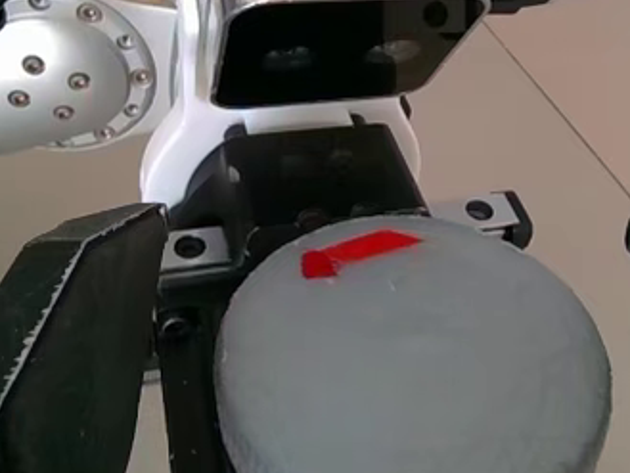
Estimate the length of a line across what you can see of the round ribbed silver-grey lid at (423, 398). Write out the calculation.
Real size: about 4.7 cm
Opposite edges: (220, 324), (596, 462)
Size in the image = sqrt((596 - 220)^2 + (462 - 324)^2) = 401 px
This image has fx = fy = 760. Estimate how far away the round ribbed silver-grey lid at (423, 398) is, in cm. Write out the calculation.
Distance = focal length * real size / size in the image = 760 * 4.7 / 401 = 8.9 cm
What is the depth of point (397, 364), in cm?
8.9
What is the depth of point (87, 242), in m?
0.077
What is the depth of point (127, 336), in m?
0.083
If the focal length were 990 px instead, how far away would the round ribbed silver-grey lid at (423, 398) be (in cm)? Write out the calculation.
Distance = focal length * real size / size in the image = 990 * 4.7 / 401 = 11.6 cm
